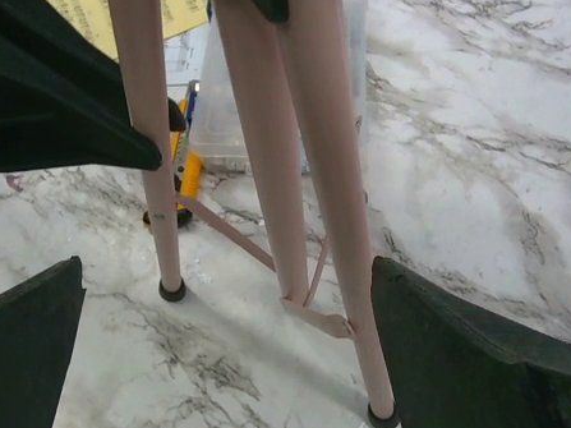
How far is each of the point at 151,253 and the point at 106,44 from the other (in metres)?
0.24

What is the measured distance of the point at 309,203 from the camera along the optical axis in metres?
0.40

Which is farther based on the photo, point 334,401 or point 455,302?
point 334,401

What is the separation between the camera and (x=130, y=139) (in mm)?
170

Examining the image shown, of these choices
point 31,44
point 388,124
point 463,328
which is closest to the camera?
point 463,328

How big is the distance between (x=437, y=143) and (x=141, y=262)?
258 millimetres

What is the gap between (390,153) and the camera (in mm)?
417

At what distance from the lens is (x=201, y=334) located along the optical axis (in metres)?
0.36

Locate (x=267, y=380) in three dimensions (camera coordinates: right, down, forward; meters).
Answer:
(-0.013, 0.114, 0.347)

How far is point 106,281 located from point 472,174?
0.30 metres

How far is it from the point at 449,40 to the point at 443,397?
0.43 meters

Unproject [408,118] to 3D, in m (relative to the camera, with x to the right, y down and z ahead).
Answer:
(0.103, -0.081, 0.431)

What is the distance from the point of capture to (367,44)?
469mm

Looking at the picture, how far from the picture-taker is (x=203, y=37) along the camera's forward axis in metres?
0.49

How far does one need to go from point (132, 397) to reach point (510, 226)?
302 mm

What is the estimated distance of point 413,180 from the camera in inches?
15.96

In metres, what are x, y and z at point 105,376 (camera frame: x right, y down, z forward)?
(-0.130, 0.118, 0.354)

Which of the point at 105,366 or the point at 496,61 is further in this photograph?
the point at 496,61

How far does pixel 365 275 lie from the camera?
190 millimetres

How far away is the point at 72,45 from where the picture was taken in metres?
0.17

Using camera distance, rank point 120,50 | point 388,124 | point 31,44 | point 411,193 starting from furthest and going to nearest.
point 388,124
point 411,193
point 31,44
point 120,50

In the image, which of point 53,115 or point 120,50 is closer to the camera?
point 120,50

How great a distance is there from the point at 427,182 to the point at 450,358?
323 millimetres
